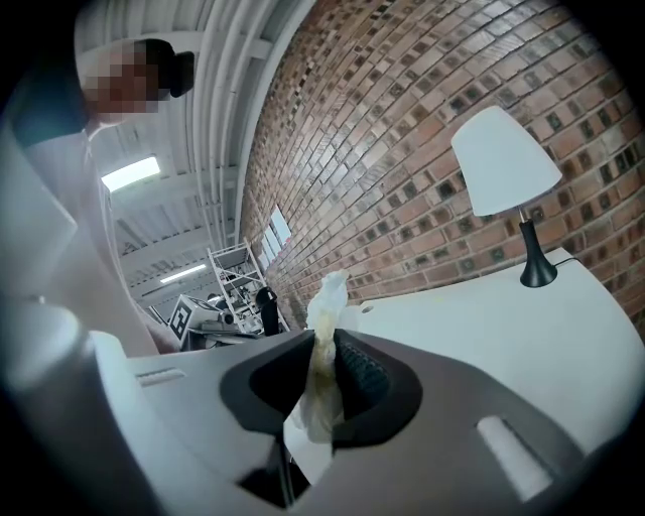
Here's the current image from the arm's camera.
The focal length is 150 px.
What depth would a depth sensor at the camera report for the spot at x=273, y=268?
(1) 295 cm
(2) 177 cm
(3) 491 cm
Answer:
(2)
What's the camera depth reading for the spot at x=209, y=227?
(1) 247 cm
(2) 150 cm
Answer:
(1)
In terms of distance from the camera, does the spot at x=415, y=274 exceed the spot at x=377, y=285?
(1) Yes
(2) No
Answer:
(2)
Depth estimate for the spot at x=208, y=176, please.
(1) 104 cm
(2) 164 cm
Answer:
(2)
Are the camera and the spot at x=324, y=231 separated by more than 37 cm?
(1) Yes
(2) No
Answer:
(1)
Guess how far the spot at x=194, y=248 is from the lens.
(1) 282 cm
(2) 432 cm
Answer:
(1)
Quick check: how far is the spot at x=273, y=268 from the spot at x=194, y=248?
(1) 258 cm
(2) 43 cm
(3) 78 cm
(4) 142 cm
Answer:
(1)
